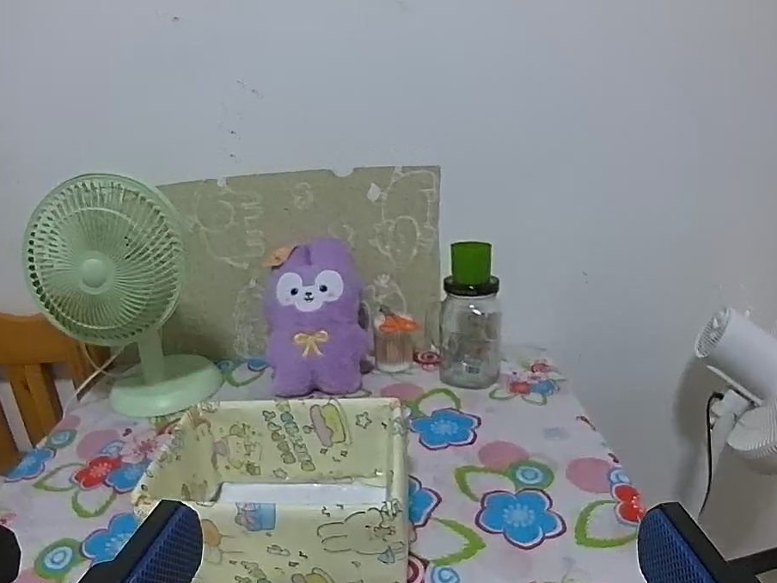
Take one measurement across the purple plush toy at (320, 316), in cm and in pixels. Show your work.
Real size ≈ 12.7 cm
Endpoints: (265, 319), (359, 314)
Size in the image = √((359 - 265)² + (319 - 314)²) = 94 px
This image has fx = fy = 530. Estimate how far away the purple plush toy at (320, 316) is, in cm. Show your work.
Distance = focal length · real size / size in the image = 530 · 12.7 / 94 = 71.6 cm
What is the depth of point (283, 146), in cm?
69.8
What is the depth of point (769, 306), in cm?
84.0
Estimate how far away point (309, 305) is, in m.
0.682
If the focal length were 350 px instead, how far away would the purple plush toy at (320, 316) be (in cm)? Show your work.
Distance = focal length · real size / size in the image = 350 · 12.7 / 94 = 47.3 cm
